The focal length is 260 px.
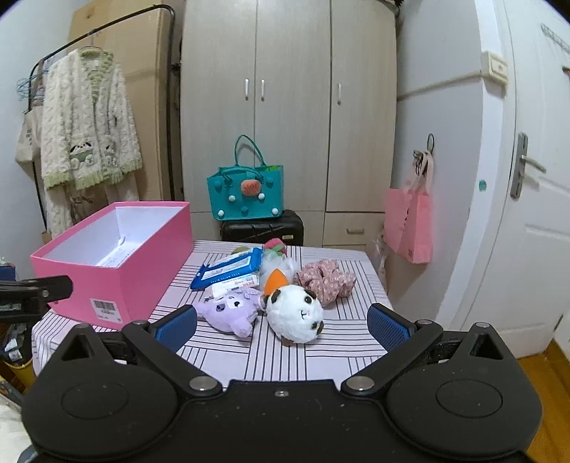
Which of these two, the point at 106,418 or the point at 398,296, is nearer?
the point at 106,418

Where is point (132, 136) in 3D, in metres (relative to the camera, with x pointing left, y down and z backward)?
(0.710, -0.536, -1.059)

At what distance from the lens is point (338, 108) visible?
110.3 centimetres

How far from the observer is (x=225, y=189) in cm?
104.2

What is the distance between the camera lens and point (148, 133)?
1.166m

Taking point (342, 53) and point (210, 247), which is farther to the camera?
point (342, 53)

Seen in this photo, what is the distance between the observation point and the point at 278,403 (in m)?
0.053

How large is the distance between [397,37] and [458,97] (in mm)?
733

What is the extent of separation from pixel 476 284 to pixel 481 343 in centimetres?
94.4

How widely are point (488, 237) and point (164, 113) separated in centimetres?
155.4

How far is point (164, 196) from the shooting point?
4.392 ft

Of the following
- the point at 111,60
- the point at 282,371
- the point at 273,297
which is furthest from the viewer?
the point at 111,60

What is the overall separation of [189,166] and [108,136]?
0.434m

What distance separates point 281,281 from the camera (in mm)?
391

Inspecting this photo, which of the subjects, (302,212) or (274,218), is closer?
(274,218)

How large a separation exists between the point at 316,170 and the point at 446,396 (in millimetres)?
1256

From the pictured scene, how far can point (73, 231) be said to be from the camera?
39.0cm

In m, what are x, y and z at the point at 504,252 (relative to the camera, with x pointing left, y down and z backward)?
(-0.798, 0.016, -0.692)

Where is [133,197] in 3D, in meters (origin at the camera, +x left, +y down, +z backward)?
(0.785, -0.269, -1.253)

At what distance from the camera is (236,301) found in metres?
0.355

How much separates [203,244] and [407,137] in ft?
3.463

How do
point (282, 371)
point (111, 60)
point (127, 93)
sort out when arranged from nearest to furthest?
point (282, 371) < point (111, 60) < point (127, 93)

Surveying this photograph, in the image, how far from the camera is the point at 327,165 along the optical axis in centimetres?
121.9
